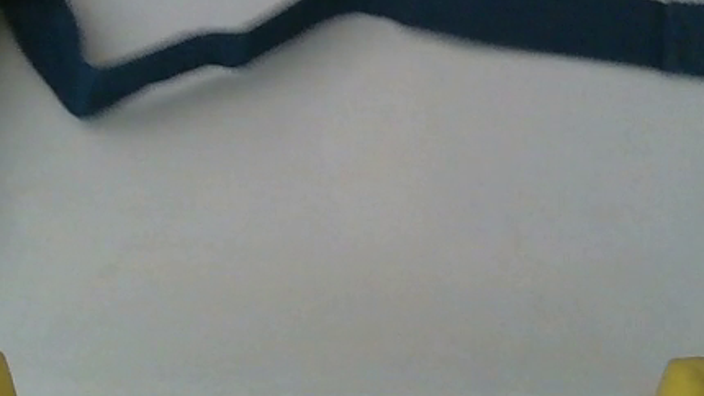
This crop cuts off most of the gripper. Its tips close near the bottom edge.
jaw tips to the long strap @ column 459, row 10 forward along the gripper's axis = 0.128 m.
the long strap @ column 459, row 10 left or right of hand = Right.
